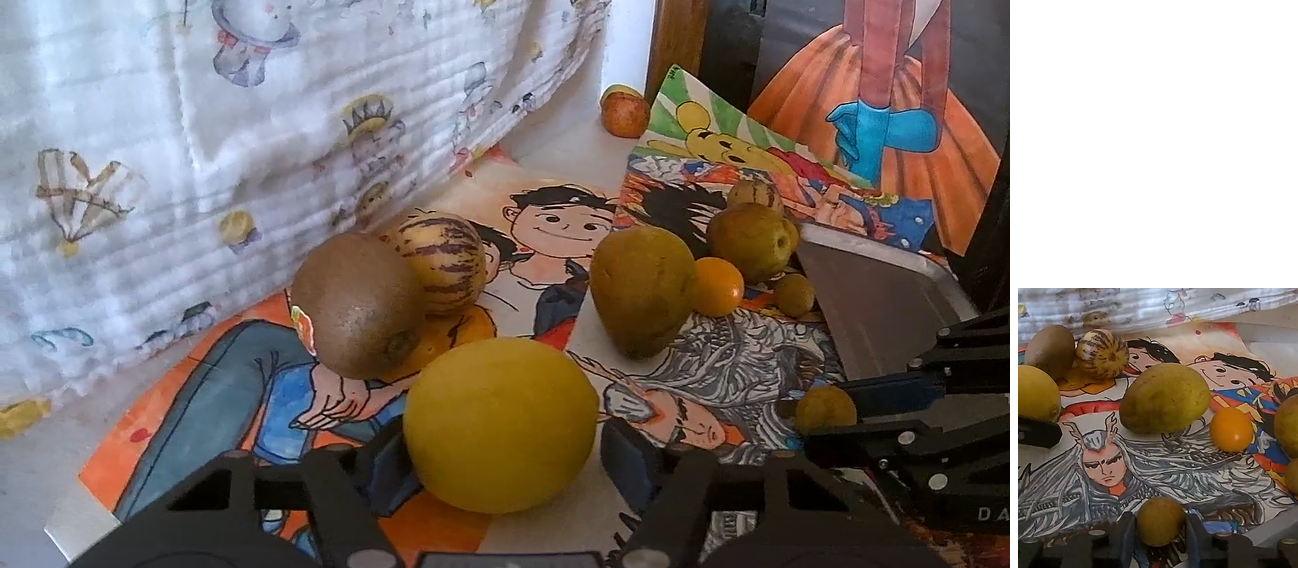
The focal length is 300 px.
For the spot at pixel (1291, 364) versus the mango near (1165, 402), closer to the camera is the mango near (1165, 402).
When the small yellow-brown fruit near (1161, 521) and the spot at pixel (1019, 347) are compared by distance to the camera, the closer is the small yellow-brown fruit near (1161, 521).
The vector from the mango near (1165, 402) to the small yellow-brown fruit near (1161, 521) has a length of 101 mm.
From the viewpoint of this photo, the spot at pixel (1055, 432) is 210 mm away.
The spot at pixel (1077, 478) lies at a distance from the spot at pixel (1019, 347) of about 220 mm.
